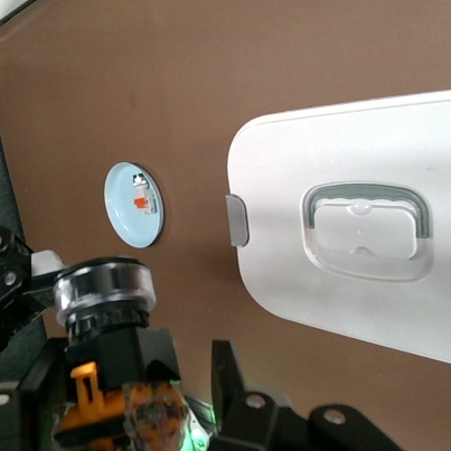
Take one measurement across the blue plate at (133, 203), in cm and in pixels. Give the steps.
Physical size ≈ 18.0 cm
Edge pixels: (125, 163), (142, 246)
Size in the image = sqrt((142 - 125)^2 + (246 - 163)^2) = 85 px
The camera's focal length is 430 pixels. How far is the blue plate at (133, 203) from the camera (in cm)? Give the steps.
Distance from the camera = focal length * physical size / size in the image = 430 * 18.0 / 85 = 91.1 cm
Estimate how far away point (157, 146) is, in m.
0.839
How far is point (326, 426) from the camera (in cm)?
10.3
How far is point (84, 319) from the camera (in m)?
0.145
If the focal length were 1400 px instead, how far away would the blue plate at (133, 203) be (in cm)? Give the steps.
Distance from the camera = focal length * physical size / size in the image = 1400 * 18.0 / 85 = 296.5 cm
